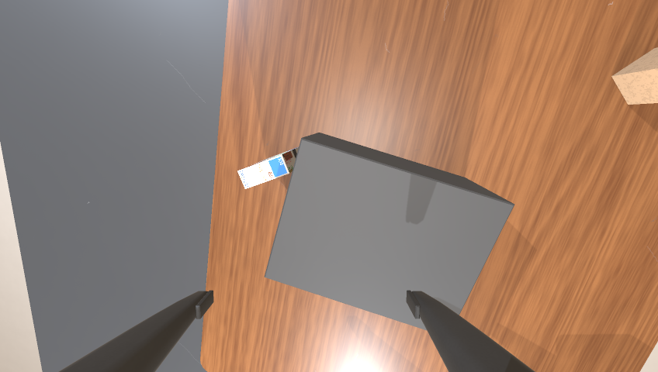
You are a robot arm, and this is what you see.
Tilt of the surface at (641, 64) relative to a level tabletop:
90°
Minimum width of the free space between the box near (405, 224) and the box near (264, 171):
0.4cm
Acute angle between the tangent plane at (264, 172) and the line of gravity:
90°
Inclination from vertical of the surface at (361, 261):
90°
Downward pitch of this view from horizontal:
75°
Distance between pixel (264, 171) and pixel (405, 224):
9.1cm
